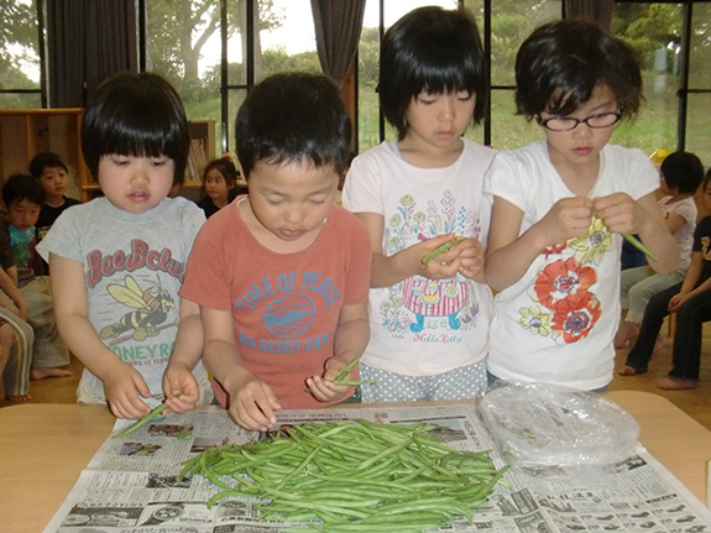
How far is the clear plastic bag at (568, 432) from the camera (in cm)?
133.9
